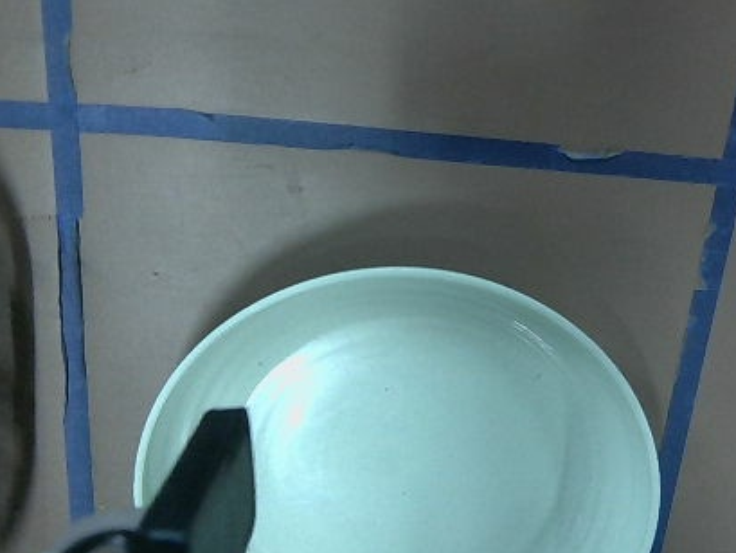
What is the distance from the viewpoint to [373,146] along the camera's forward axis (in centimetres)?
29.5

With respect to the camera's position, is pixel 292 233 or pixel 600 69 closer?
pixel 600 69

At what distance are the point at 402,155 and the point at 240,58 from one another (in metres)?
0.064

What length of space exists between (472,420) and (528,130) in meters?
0.114

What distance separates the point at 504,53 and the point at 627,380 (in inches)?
5.38

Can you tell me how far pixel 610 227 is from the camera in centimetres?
30.1

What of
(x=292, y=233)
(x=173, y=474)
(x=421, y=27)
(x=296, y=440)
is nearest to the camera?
(x=173, y=474)

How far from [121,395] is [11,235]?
0.073m

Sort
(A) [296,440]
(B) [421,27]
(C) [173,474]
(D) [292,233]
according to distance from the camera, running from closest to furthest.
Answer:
1. (C) [173,474]
2. (B) [421,27]
3. (D) [292,233]
4. (A) [296,440]

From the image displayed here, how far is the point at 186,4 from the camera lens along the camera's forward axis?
28.1 centimetres

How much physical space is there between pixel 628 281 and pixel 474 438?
0.281 ft

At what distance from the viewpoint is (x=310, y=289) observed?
29.1 centimetres

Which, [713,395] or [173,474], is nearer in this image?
[173,474]

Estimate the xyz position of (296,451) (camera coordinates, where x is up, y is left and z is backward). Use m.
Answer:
(-0.068, 0.028, -0.336)

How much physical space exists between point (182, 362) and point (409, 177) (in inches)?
4.04

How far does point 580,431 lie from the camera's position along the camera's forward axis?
32.3 centimetres

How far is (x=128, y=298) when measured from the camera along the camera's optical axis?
0.324 meters

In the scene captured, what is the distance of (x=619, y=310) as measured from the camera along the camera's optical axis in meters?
0.313

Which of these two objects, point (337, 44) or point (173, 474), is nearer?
point (173, 474)

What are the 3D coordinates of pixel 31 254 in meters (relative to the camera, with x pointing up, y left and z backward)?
(0.008, 0.123, -0.320)

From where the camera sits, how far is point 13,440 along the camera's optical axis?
351 millimetres

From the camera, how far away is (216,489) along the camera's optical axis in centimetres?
12.7

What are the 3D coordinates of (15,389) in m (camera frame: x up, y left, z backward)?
(-0.044, 0.136, -0.342)
